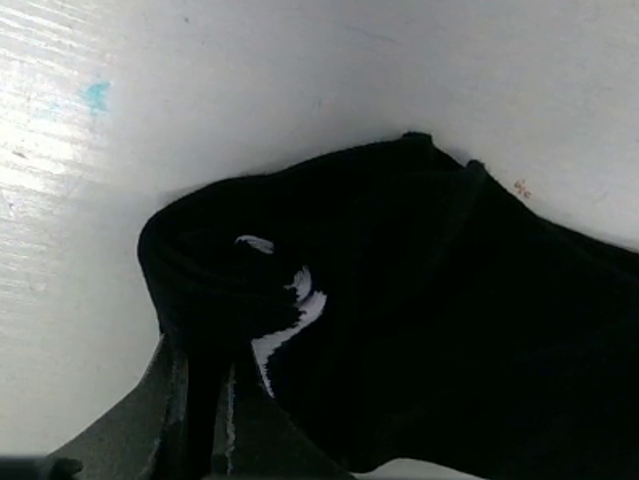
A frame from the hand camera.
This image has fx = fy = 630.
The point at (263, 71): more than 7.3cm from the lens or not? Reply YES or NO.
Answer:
YES
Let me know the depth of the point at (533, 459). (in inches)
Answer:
7.8in
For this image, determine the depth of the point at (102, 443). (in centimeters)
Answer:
8.0cm
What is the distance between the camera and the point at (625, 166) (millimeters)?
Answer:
167mm
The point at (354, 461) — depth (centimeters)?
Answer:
17.8cm
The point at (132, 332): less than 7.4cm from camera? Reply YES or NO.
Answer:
NO
